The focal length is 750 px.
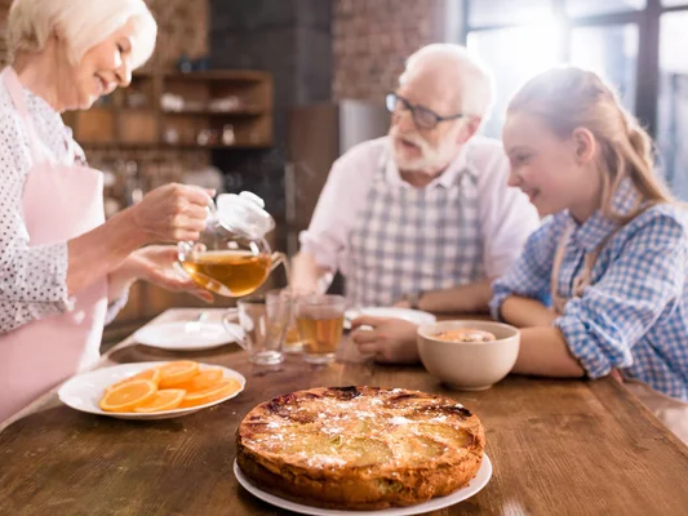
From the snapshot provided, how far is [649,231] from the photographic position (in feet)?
4.75

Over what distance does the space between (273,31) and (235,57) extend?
44cm

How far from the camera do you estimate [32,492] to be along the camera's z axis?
0.87m

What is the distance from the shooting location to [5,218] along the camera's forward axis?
51.7 inches

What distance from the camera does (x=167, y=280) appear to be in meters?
1.69

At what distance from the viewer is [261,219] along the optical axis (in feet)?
4.66

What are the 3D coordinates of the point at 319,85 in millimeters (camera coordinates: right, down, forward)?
(-202, -1416, 6147)

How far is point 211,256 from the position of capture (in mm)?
1443

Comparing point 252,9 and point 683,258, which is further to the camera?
point 252,9

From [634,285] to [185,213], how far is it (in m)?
0.83

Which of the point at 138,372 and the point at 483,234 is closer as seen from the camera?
the point at 138,372

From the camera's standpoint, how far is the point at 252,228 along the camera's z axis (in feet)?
4.70

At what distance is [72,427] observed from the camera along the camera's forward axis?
109 cm

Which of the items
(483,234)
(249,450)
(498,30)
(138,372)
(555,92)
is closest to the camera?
(249,450)

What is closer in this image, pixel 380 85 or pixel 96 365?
pixel 96 365

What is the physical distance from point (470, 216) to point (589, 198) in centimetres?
83

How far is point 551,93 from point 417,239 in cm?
95

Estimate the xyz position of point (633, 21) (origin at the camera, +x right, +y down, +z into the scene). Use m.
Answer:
(2.01, -1.65, 5.23)

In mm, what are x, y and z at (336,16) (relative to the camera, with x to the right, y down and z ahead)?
(-64, -1988, 6144)

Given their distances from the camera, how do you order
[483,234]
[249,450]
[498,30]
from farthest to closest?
[498,30] > [483,234] > [249,450]

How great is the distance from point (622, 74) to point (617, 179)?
13.8 feet

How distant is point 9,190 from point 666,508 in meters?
1.17

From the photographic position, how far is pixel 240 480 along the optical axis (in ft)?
2.87
